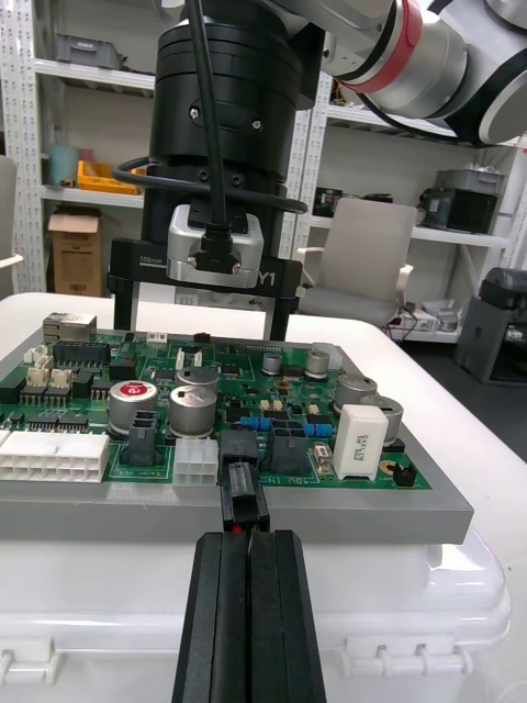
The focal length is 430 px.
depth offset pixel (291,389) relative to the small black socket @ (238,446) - 74 mm
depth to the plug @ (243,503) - 119 mm
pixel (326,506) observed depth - 137 mm
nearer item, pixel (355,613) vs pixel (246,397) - pixel (355,613)
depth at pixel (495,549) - 334 mm
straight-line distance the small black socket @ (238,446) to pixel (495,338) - 2829 mm
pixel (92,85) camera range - 2139 mm
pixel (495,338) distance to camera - 2585 mm
